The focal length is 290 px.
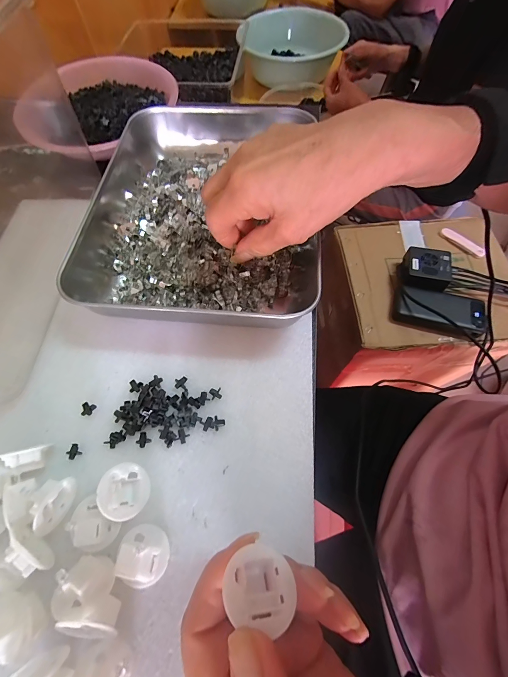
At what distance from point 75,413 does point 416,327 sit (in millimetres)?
561

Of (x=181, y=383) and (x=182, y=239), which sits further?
(x=182, y=239)

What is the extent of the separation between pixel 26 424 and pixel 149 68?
45.5 cm

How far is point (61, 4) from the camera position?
2.014 ft

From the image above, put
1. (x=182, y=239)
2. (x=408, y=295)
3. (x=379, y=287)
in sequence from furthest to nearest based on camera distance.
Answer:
(x=379, y=287)
(x=408, y=295)
(x=182, y=239)

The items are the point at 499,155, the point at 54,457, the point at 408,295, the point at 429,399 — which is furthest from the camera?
the point at 408,295

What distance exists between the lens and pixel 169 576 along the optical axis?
0.182m

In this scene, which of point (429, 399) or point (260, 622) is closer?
point (260, 622)

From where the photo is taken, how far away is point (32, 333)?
0.258m

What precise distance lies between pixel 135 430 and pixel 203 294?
0.393 ft

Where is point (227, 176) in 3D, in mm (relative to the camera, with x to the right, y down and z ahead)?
(-18, -111, 200)

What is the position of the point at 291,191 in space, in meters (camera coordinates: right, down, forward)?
(0.023, -0.090, 0.179)

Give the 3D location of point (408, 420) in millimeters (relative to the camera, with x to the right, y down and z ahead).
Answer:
(224, 119, 426)

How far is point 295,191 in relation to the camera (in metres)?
0.179

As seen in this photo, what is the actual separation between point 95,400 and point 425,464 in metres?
0.320

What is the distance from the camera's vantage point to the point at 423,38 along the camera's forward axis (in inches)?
44.29

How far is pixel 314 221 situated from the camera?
194 millimetres

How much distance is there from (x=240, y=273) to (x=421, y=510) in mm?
277

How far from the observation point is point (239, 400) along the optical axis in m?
0.228

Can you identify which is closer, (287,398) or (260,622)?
(260,622)

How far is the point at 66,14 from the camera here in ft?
2.066

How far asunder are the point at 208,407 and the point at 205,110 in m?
0.313

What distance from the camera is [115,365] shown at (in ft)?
0.793
